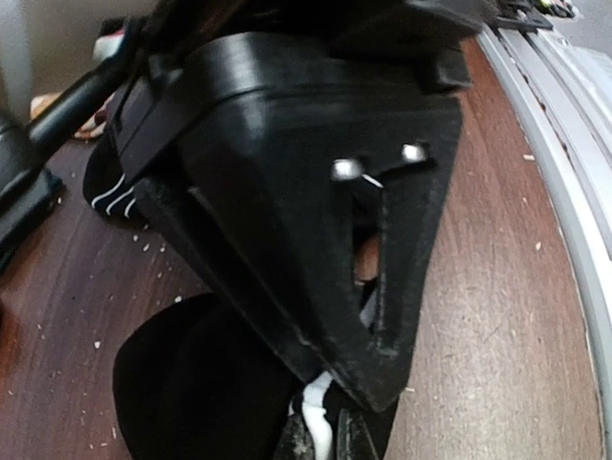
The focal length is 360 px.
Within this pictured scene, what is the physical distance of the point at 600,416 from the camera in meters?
0.09

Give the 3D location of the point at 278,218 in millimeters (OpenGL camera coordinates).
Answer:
(-4, 2, -53)

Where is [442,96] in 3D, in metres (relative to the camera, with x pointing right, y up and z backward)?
(0.030, 0.030, -0.073)

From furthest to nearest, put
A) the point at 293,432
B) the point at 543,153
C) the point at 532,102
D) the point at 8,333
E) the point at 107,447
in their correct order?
the point at 532,102 → the point at 543,153 → the point at 8,333 → the point at 107,447 → the point at 293,432

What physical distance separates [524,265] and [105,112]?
26.7 cm

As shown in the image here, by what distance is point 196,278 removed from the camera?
5.74 inches

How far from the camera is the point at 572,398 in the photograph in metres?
0.10

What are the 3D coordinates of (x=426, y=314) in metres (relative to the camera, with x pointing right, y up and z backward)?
(0.044, -0.030, -0.125)

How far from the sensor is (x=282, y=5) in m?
0.05

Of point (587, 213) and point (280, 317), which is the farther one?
point (587, 213)

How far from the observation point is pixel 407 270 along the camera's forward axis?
8.1 centimetres

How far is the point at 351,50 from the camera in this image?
0.178ft

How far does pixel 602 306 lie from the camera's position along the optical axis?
4.48 inches

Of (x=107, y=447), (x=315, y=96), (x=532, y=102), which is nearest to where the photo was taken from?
(x=315, y=96)

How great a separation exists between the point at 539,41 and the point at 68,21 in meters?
0.34

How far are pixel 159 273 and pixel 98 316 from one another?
35mm

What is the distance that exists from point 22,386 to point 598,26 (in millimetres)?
567

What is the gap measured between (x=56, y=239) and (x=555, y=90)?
330mm

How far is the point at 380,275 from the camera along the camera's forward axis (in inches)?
3.23

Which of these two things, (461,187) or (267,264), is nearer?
(267,264)

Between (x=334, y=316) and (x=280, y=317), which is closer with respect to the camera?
(x=334, y=316)

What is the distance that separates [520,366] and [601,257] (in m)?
0.07

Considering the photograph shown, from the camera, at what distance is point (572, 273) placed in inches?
4.88
